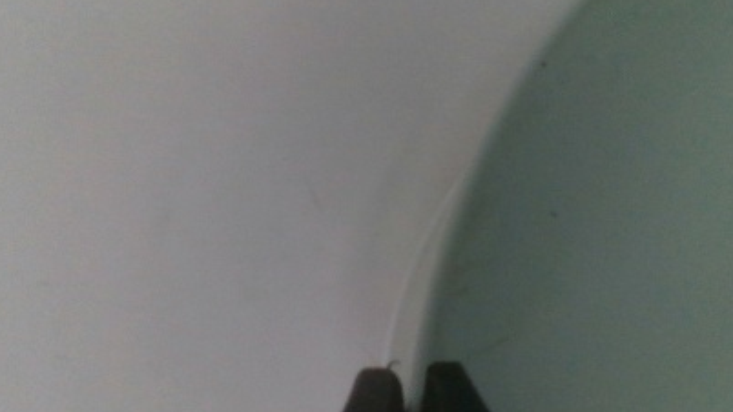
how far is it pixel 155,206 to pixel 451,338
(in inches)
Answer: 3.3
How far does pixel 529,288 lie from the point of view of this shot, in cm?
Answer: 15.6
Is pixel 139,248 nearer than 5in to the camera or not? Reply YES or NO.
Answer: NO
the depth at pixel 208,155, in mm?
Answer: 200
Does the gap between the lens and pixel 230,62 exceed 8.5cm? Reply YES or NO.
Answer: YES
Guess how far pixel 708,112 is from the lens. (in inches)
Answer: 6.4
